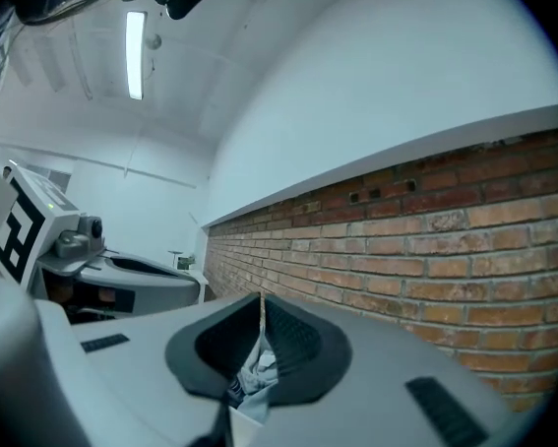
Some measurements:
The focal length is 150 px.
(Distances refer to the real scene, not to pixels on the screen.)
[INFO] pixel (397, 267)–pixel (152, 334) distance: 1.7 ft
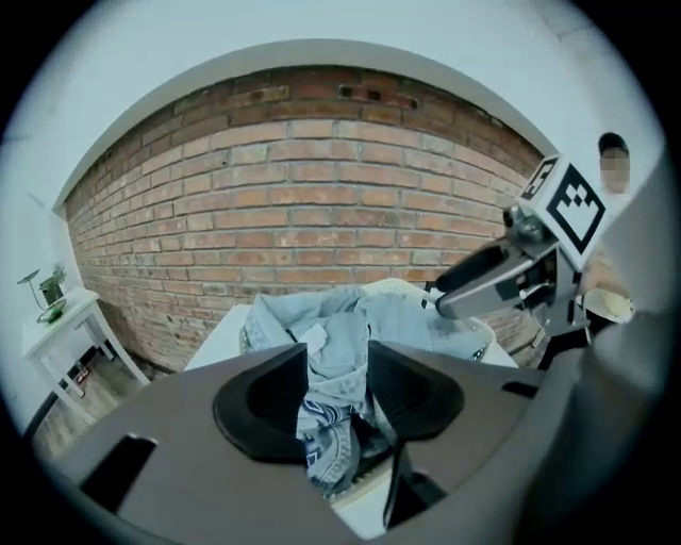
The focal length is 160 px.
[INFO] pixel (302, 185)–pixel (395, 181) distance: 0.8 ft
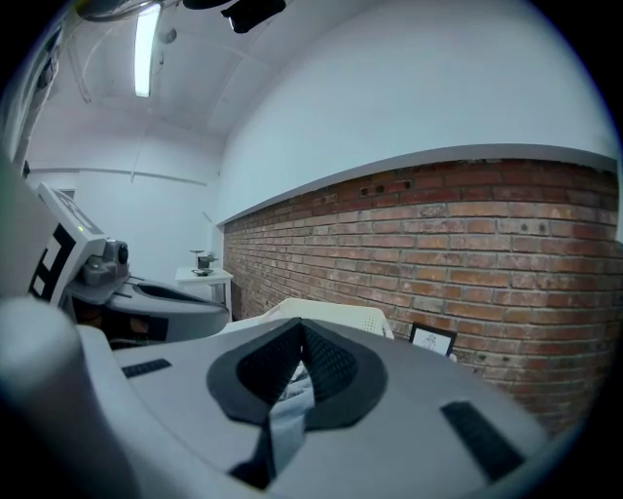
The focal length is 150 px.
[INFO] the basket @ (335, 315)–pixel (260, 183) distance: 3.5 ft
